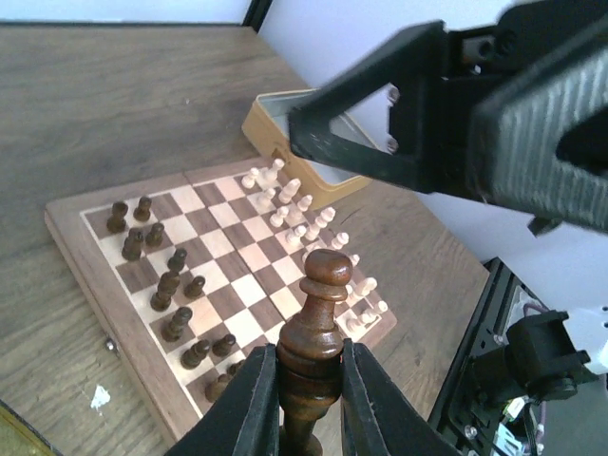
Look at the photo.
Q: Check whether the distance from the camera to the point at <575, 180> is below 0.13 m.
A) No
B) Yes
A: B) Yes
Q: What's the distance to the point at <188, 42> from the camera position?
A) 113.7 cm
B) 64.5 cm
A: B) 64.5 cm
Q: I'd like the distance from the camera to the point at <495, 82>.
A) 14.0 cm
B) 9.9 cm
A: A) 14.0 cm
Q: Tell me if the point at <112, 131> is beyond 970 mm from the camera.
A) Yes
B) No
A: B) No
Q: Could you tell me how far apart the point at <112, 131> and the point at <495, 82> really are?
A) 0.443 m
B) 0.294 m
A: A) 0.443 m
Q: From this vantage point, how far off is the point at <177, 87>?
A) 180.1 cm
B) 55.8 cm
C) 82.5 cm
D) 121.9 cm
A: B) 55.8 cm
